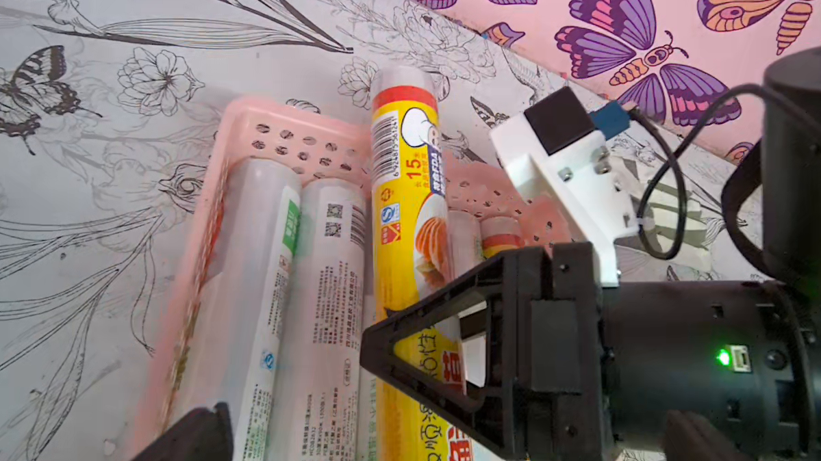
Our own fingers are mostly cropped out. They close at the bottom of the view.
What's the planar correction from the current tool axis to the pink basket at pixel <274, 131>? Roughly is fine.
Left: 11 centimeters, then down: 2 centimeters.
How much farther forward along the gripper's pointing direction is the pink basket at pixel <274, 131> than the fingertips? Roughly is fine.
About 21 centimeters.
